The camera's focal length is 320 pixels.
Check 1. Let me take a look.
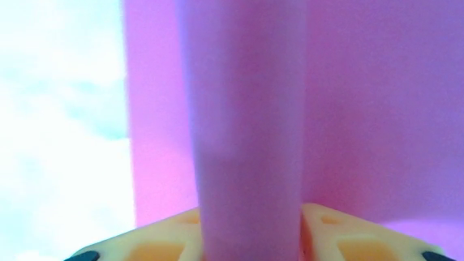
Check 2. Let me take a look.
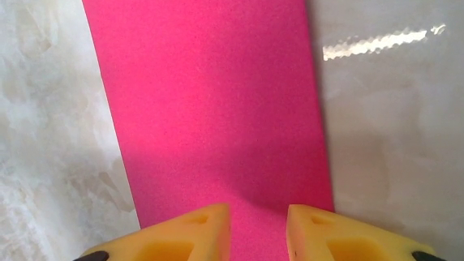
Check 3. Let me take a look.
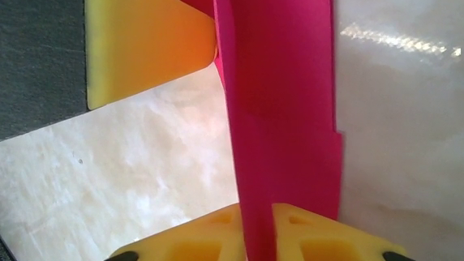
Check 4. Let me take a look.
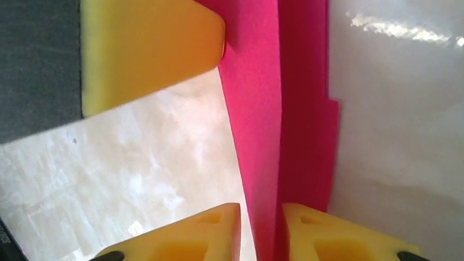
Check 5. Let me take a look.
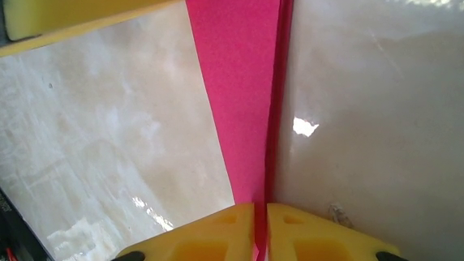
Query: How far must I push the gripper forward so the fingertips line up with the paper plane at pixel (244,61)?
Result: 1.0 cm
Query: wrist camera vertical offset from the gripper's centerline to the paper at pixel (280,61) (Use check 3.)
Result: 4.0 cm up
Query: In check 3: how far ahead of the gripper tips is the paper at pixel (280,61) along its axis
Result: 2.2 cm
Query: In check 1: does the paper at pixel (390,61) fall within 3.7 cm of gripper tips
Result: no
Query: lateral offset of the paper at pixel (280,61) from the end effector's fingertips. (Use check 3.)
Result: 0.6 cm right
